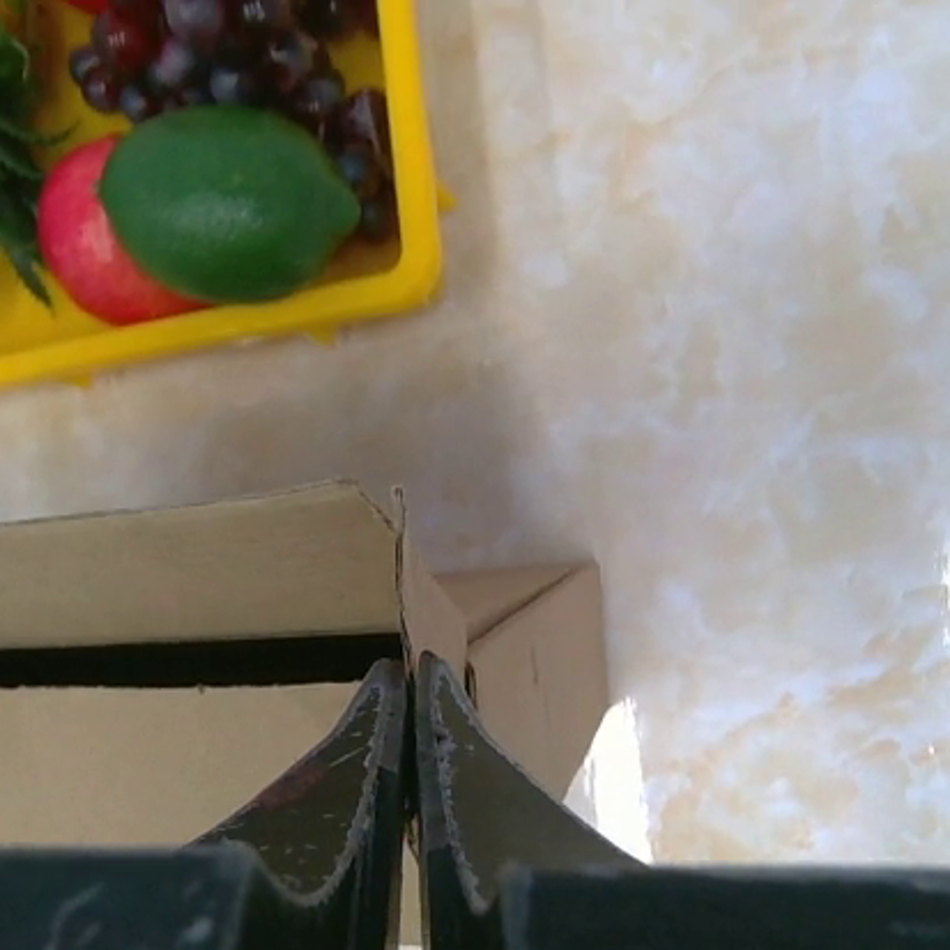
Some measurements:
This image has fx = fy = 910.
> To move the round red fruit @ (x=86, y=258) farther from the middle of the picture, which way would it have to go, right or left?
left
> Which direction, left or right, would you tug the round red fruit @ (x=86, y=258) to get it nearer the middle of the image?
right
